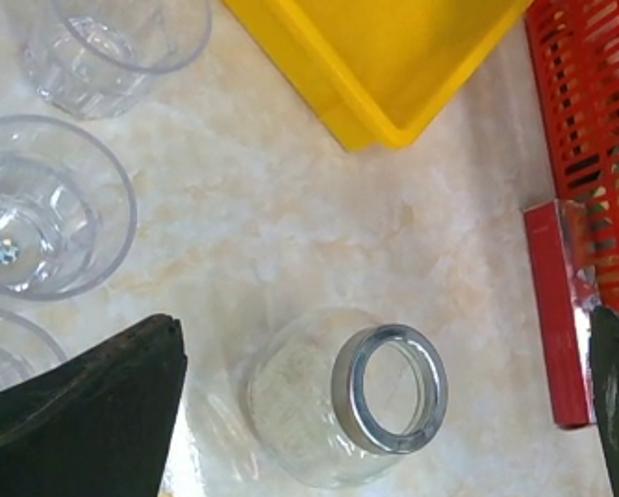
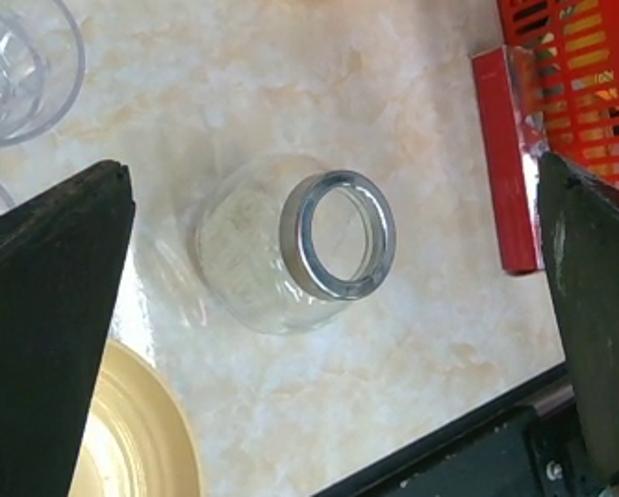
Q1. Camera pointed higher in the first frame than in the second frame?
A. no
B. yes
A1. B. yes

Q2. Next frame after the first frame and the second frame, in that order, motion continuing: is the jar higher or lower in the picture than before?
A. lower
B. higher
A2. B. higher

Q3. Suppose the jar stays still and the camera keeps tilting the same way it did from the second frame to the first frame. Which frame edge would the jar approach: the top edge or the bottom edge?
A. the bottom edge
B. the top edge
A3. A. the bottom edge

